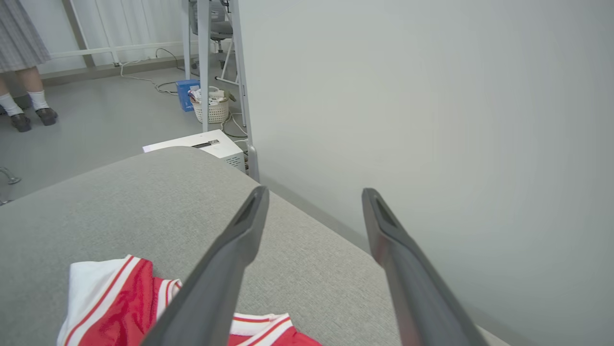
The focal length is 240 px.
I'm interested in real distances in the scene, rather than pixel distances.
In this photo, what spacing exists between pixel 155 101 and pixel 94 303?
2067mm

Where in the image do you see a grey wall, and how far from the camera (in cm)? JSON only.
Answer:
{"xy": [431, 96], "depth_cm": 37.0}

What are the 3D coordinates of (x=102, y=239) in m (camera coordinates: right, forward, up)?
(-0.310, 0.350, -0.103)

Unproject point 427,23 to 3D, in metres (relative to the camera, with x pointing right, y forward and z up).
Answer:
(0.173, 0.330, 0.211)

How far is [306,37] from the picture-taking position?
49.3cm

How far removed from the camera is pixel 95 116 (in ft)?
5.325

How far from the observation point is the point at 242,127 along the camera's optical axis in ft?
5.076

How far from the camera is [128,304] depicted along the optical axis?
0.253 metres

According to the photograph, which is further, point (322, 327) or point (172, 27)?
point (172, 27)

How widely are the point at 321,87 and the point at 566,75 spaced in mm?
383

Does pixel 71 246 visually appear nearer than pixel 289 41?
Yes

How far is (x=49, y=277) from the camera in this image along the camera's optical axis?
0.980 ft

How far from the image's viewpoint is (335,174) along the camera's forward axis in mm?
603

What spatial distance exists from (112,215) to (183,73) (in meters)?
2.696

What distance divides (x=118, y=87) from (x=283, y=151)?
7.850 feet

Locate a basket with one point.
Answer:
(213, 110)

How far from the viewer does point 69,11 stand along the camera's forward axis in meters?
2.007

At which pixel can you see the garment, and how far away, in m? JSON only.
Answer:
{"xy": [120, 303], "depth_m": 0.248}

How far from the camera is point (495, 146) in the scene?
335 mm
